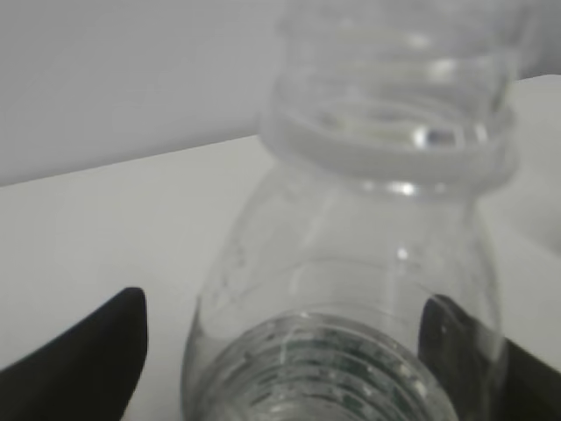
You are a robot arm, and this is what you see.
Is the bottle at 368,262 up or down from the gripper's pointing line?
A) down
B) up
A
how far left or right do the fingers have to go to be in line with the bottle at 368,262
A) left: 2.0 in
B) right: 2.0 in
B
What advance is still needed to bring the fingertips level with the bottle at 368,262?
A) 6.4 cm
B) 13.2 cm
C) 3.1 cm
B
